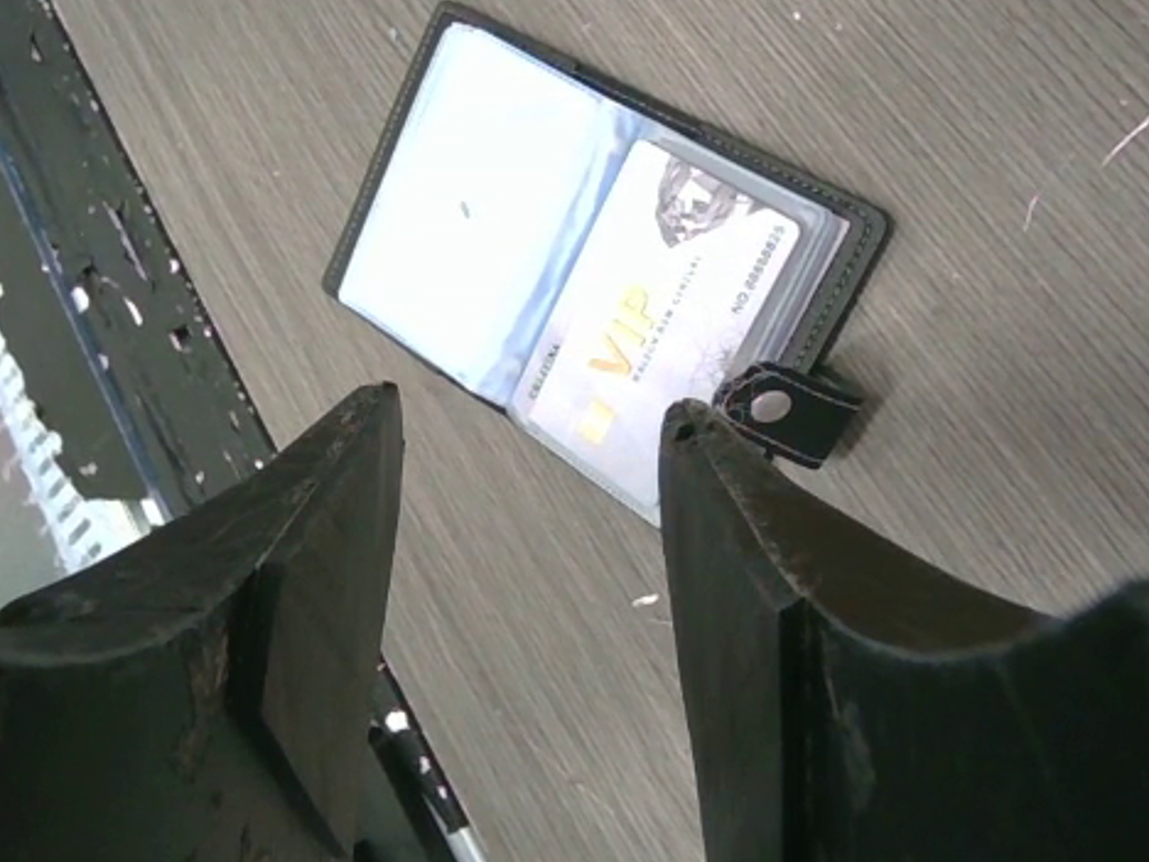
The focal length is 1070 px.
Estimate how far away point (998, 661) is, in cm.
4.3
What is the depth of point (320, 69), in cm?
36.4
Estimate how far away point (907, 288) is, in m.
0.262
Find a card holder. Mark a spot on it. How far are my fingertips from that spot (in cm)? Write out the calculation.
Where the fingertips would meet: pixel (525, 422), depth ≈ 14.9 cm
Card holder: pixel (592, 254), depth ≈ 29.5 cm
Ahead = object depth − fingertip depth = 29.5 − 14.9 = 14.6 cm
Right of the fingertips ≈ 1.6 cm
Down from the fingertips ≈ -2.9 cm
Distance = √(ahead² + right² + down²) = √(14.6² + 1.6² + (-2.9)²) = 15.0 cm
